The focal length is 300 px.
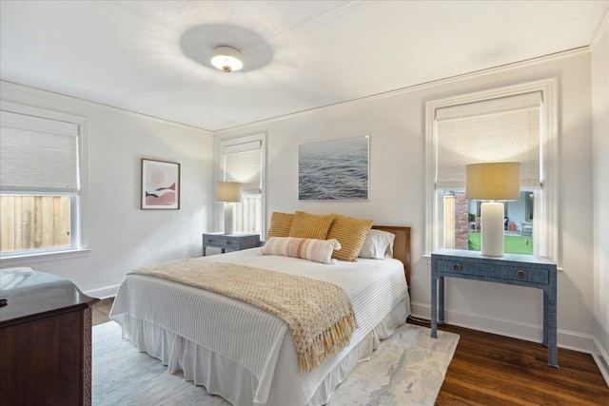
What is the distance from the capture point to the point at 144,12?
1.96 m

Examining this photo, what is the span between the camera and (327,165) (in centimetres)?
384

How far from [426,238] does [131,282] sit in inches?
108

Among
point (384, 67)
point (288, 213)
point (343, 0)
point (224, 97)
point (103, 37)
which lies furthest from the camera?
point (288, 213)

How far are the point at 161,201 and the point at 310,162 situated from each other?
2277 mm

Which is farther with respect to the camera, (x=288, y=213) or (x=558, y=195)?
(x=288, y=213)

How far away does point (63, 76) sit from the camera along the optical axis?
2.91 metres

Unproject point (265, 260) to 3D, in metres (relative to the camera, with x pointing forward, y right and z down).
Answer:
(2.87, -0.37, 0.55)

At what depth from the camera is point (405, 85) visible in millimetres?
3135

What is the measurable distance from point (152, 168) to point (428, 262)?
12.5ft

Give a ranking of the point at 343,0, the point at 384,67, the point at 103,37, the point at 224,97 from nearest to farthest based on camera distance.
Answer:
1. the point at 343,0
2. the point at 103,37
3. the point at 384,67
4. the point at 224,97

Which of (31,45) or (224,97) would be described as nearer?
(31,45)

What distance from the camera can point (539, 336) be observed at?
2572 millimetres

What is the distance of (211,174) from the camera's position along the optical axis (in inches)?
201

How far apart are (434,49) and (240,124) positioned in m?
3.03

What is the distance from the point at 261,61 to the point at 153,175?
8.48 feet

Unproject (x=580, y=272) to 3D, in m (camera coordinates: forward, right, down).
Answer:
(2.42, 2.24, 0.56)

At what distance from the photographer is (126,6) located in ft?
6.24

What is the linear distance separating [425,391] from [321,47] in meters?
2.57

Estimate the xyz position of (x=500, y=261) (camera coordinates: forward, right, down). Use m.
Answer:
(2.38, 1.56, 0.47)

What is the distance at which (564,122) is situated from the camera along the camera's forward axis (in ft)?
8.18

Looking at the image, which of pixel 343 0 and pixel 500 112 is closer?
pixel 343 0

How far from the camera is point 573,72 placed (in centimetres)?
247
